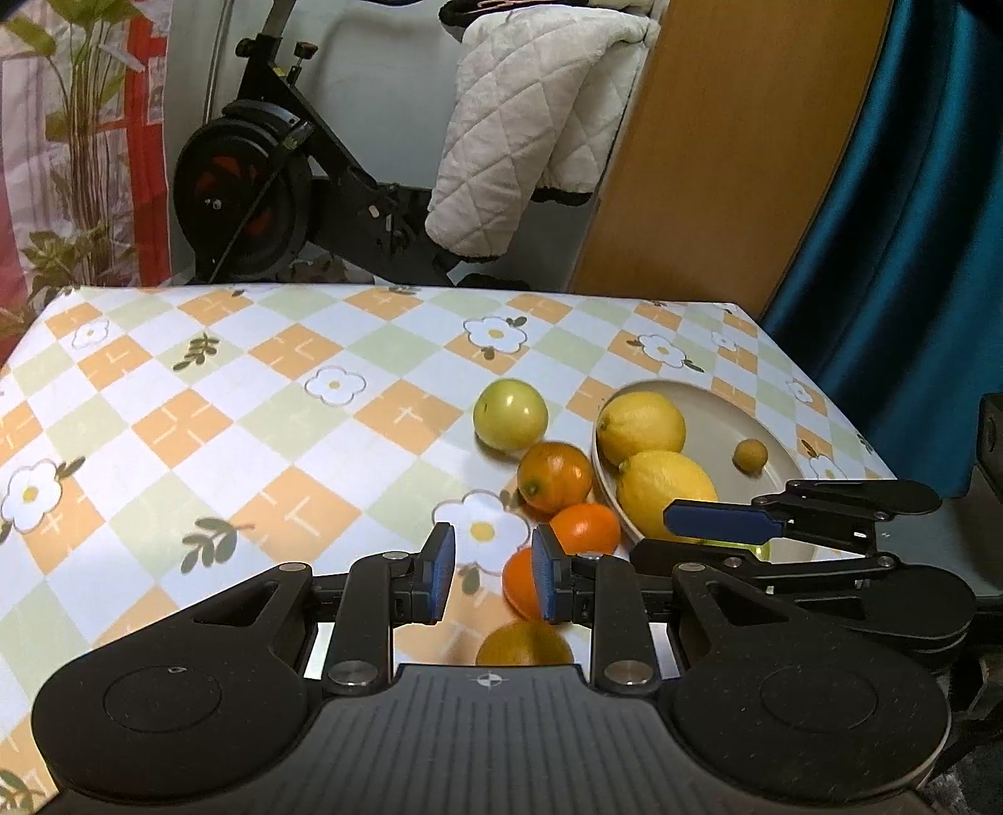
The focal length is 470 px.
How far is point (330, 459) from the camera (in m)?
0.271
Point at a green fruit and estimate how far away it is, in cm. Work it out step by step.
Pixel: (509, 411)
Edges: (475, 404), (546, 427)
Apparent size = sqrt((546 - 475)^2 + (427 - 404)^2) = 75 px
Actual size ≈ 4.6 cm
Depth = focal length * actual size / apparent size = 470 * 4.6 / 75 = 28.8 cm
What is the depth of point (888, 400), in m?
0.494
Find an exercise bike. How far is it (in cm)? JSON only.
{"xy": [249, 196], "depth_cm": 93.6}
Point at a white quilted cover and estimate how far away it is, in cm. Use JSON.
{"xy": [545, 78], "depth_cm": 57.5}
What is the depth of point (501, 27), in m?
0.593
